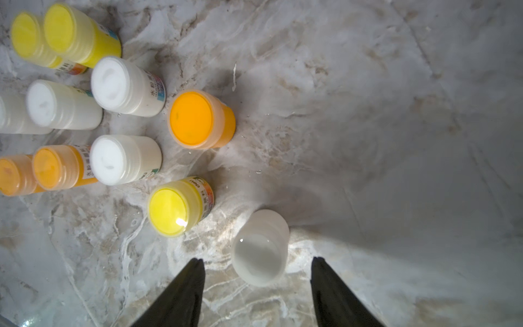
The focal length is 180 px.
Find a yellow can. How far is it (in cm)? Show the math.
Pixel: (79, 39)
Edges: (69, 59), (92, 19)
Size in the image = sqrt((92 - 69)^2 + (59 - 19)^2) = 46 px
Real size: about 3.2 cm
Depth = focal length * real size / size in the image = 180 * 3.2 / 46 = 12.5 cm
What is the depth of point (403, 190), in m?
0.12
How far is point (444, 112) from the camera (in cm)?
10.7
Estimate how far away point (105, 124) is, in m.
0.17
